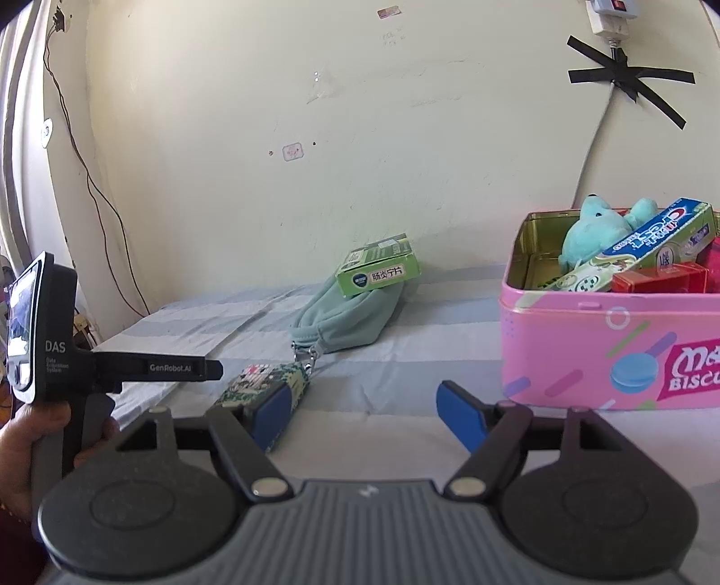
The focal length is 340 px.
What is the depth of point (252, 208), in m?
0.53
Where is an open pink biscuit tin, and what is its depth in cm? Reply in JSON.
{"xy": [607, 341], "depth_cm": 13.7}
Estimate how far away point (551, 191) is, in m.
0.38
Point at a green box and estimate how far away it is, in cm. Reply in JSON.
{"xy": [378, 269], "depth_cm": 32.1}
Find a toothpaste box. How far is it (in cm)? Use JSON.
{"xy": [652, 238], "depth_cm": 18.1}
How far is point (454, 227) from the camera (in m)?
0.45
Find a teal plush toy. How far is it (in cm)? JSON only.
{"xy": [590, 229], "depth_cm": 23.7}
